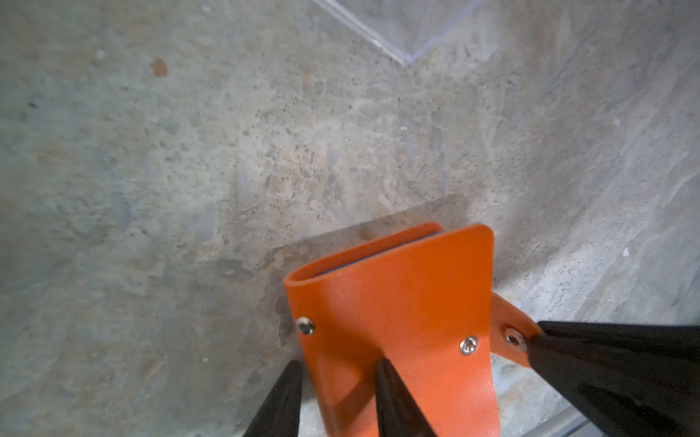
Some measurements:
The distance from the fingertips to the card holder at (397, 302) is four centimetres.
